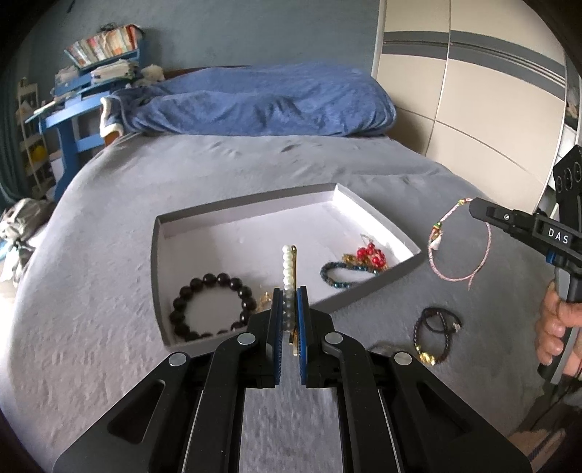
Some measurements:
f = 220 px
> Can you tell how far the point at <397, 148> is from the camera?
[A] 1.245 m [B] 0.564 m [C] 0.838 m
[C]
> Please report the distance between the lens and the point at <215, 119>.
[A] 0.786 m [B] 0.078 m [C] 0.364 m [D] 0.169 m
[A]
> What's the as-the-crow-flies distance from the point at <397, 148> to the point at <215, 119>?
[A] 0.074 m [B] 0.355 m [C] 0.780 m [D] 0.162 m
[C]
> what is distance between the point at <260, 281> and the point at <407, 150>
[A] 0.934 m [B] 2.364 m [C] 3.760 m [D] 1.486 m
[A]
> Taking depth into account, what's the distance between the point at <223, 370> and the point at <313, 338>?
[A] 0.019 m [B] 0.068 m [C] 0.036 m [D] 0.010 m
[C]
